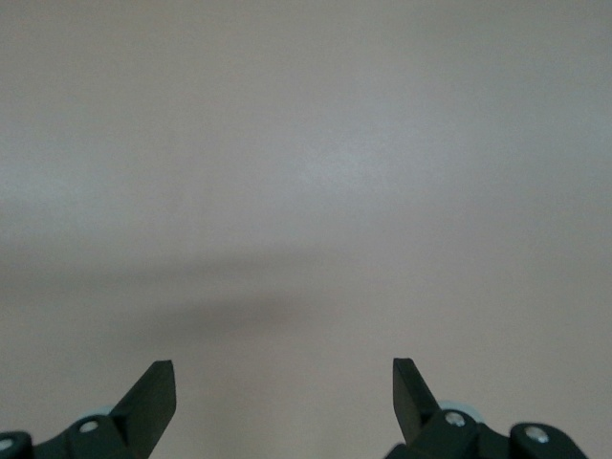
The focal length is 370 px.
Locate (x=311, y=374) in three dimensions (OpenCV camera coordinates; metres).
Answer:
(0.005, 0.242, 0.623)

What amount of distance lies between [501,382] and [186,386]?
53.6cm

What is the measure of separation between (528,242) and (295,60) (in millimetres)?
477

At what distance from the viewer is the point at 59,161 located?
1.924 ft

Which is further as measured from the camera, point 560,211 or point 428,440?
point 560,211

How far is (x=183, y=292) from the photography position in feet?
1.994

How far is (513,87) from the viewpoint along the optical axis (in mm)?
582

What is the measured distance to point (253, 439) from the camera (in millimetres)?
632

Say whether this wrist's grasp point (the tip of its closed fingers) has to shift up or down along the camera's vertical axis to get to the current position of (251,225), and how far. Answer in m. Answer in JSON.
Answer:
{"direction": "up", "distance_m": 0.069}

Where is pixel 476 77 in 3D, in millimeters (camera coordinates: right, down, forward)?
(266, -242, 580)

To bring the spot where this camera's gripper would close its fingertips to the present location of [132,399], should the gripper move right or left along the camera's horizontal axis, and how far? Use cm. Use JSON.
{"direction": "left", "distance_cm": 4.6}

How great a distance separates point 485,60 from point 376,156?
227mm

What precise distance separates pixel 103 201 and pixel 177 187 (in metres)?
0.122

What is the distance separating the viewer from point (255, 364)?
620 mm

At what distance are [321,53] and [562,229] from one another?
0.485 meters

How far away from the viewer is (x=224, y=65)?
0.575 metres

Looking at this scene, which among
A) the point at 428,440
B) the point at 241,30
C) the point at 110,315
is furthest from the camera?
the point at 110,315

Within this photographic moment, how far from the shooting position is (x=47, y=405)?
2.044 feet

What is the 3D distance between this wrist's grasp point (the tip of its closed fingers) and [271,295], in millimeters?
451

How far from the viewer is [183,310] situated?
2.003ft

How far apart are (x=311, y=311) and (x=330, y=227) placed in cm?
14.3

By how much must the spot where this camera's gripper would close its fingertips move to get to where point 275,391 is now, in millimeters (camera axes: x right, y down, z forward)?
(-44, 212, 461)

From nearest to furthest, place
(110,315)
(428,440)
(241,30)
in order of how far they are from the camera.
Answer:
(428,440)
(241,30)
(110,315)

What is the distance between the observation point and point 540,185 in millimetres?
597

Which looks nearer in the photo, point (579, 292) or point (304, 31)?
point (304, 31)

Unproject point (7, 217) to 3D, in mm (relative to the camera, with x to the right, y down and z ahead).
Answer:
(-488, -22, 594)

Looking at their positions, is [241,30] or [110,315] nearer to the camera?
[241,30]
